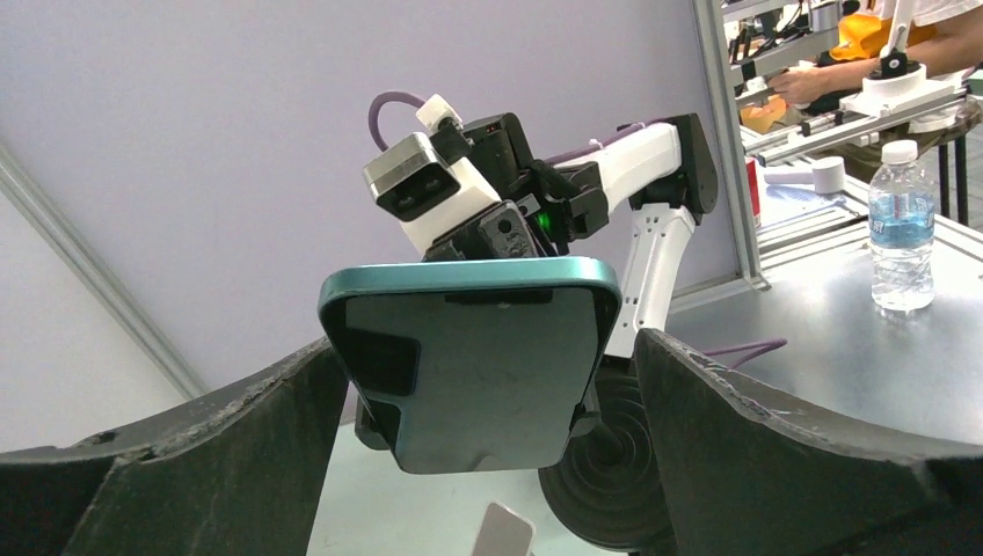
Distance, please: fingertips to the teal phone seen at (468, 338). [cm] Answer in JSON. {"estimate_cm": 3.0}
how much further forward from the gripper tips to the black round-base phone stand seen at (602, 485)
[cm] Answer in JSON. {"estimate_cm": 1.5}
how much to nudge the hand left or right for the black round-base phone stand seen at (602, 485)
[cm] Answer in JSON. Use signs: + is left. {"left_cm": -6.9}
